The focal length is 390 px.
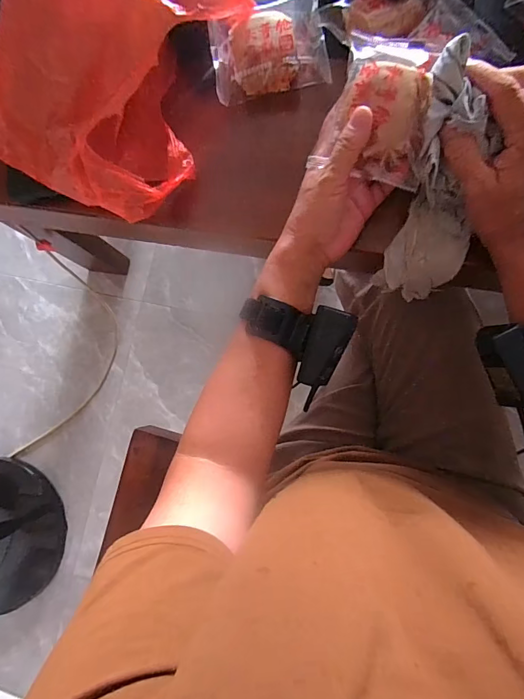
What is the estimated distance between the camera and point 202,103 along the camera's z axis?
45.6 cm

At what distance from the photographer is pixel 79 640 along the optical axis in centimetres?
19.1

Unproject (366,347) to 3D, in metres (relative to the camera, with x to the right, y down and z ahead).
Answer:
(0.136, -0.003, 0.509)

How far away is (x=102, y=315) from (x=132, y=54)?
902 millimetres

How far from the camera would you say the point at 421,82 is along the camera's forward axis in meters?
0.302

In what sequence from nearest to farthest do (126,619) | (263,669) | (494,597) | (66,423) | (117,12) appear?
(263,669), (126,619), (494,597), (117,12), (66,423)

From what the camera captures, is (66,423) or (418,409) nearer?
(418,409)

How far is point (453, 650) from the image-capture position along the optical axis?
0.211 metres

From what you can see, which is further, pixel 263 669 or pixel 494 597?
pixel 494 597

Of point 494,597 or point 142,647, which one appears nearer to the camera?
point 142,647

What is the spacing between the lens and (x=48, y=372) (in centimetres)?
116.7

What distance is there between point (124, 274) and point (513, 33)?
41.11 inches

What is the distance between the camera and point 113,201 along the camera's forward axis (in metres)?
0.386

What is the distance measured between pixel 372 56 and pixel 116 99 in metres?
0.228

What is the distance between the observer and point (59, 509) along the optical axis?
1.109 meters

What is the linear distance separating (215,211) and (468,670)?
50.8 cm

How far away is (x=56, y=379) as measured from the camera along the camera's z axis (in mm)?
1161

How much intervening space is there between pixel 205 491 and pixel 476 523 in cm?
23.7

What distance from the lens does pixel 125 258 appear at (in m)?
1.161

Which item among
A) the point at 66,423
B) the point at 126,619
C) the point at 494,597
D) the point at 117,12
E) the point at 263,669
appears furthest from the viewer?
the point at 66,423

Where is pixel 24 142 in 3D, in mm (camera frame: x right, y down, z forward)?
(-237, -207, 388)

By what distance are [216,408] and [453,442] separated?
0.274m

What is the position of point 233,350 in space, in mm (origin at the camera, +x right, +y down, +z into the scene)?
(-25, 1, 336)
